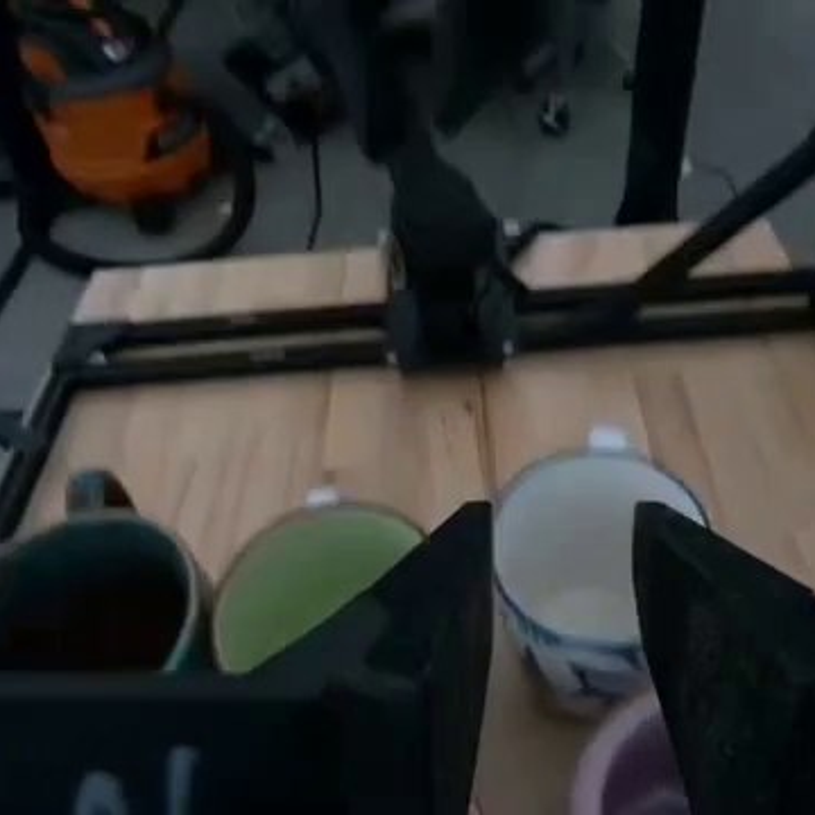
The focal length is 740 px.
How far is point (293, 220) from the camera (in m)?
2.322
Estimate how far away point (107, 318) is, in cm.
77.1
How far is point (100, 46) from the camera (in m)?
2.217
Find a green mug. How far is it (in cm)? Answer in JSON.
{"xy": [324, 553], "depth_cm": 29.6}
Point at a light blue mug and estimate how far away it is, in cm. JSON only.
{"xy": [571, 499], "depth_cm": 29.8}
